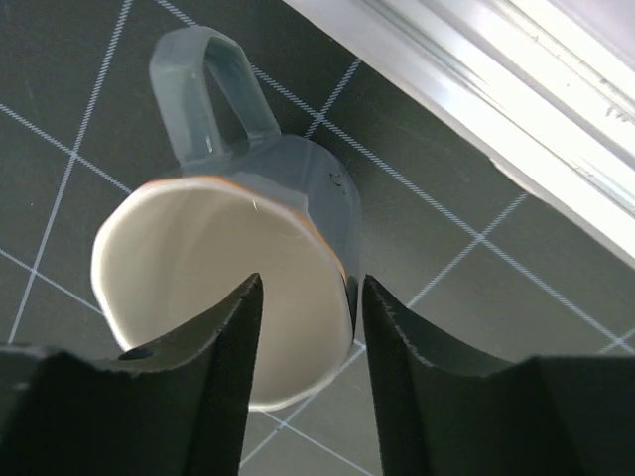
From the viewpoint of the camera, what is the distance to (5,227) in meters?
0.270

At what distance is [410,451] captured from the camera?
0.078 m

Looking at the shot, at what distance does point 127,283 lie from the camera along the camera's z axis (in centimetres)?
12.8

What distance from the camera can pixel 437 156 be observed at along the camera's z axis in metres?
0.206

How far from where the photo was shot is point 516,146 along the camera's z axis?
199 mm

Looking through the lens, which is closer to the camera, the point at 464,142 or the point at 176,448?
the point at 176,448

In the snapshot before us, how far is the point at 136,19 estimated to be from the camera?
0.657ft

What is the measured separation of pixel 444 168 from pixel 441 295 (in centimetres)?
8.0

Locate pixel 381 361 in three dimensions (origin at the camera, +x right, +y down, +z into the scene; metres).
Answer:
(0.018, 0.036, 0.111)

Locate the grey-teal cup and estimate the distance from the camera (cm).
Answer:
[189, 268], 15.9 cm

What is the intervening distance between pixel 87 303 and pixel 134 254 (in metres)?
0.203

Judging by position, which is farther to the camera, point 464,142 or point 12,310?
point 12,310

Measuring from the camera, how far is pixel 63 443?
0.131 ft

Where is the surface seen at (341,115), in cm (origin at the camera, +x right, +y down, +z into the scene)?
(1.2, -6.4, 20.4)

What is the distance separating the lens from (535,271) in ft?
0.736

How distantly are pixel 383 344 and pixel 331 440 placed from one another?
242 mm

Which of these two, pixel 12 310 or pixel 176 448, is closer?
pixel 176 448

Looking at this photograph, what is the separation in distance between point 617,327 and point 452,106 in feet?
0.554
